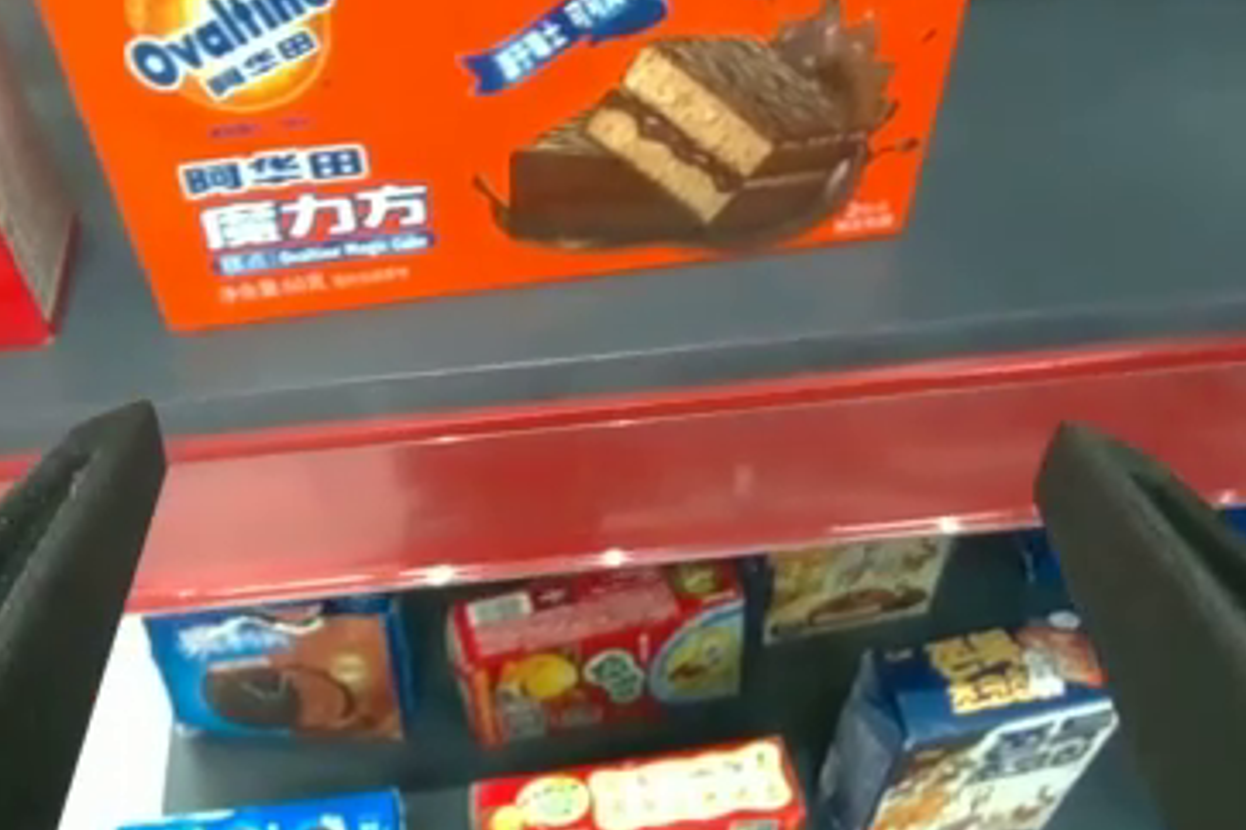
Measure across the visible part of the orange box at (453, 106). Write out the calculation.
Actual size ≈ 17.5 cm
Edge pixels: (80, 106), (937, 106)
Apparent size = 937 − 80 = 857 px
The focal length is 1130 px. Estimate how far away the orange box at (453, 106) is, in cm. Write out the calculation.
Depth = focal length × actual size / apparent size = 1130 × 17.5 / 857 = 23.1 cm
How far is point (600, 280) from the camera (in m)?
0.260
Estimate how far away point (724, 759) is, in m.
0.537
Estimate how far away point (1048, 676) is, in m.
0.470
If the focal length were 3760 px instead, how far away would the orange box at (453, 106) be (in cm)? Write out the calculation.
Depth = focal length × actual size / apparent size = 3760 × 17.5 / 857 = 76.8 cm
